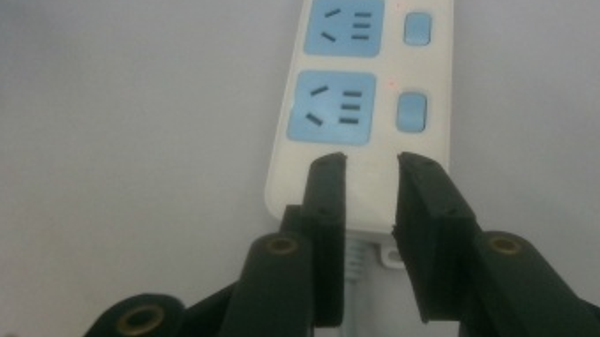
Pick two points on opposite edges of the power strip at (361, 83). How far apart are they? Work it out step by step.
Actual size ~ 7.0 cm
Opposite edges: (290, 70), (448, 101)
Size in the image = sqrt((448 - 290)**2 + (101 - 70)**2) = 161 px
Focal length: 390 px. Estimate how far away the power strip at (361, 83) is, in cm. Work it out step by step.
Depth = focal length * actual size / size in the image = 390 * 7.0 / 161 = 17.0 cm
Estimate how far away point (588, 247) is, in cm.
16.0
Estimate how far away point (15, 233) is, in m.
0.19
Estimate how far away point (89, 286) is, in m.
0.17
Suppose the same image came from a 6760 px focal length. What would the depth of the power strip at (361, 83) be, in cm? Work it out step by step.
Depth = focal length * actual size / size in the image = 6760 * 7.0 / 161 = 293.9 cm
